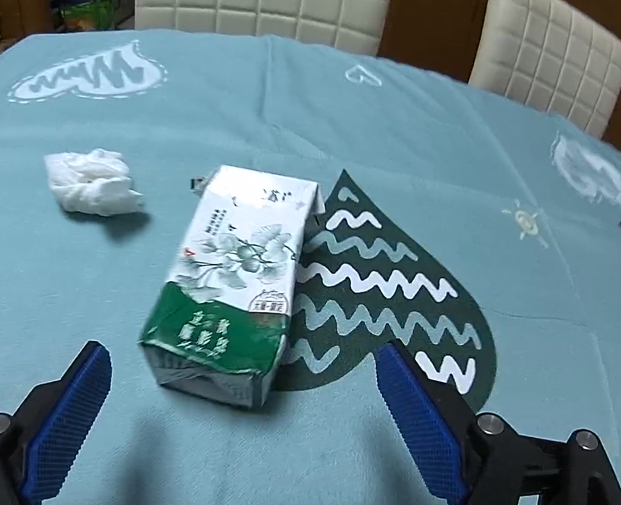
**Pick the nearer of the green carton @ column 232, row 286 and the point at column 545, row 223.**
the green carton @ column 232, row 286

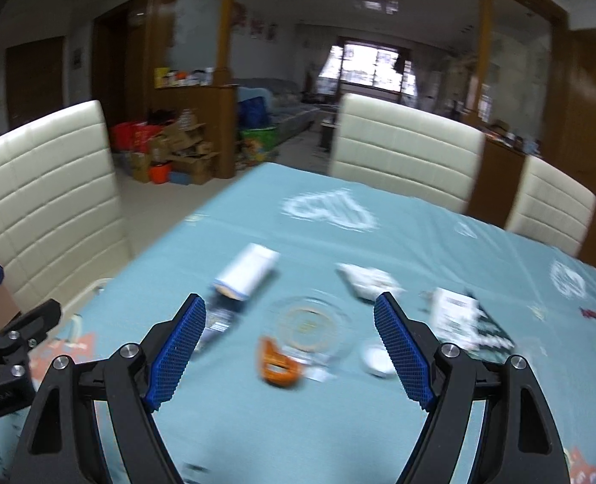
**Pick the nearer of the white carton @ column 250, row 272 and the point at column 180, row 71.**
the white carton @ column 250, row 272

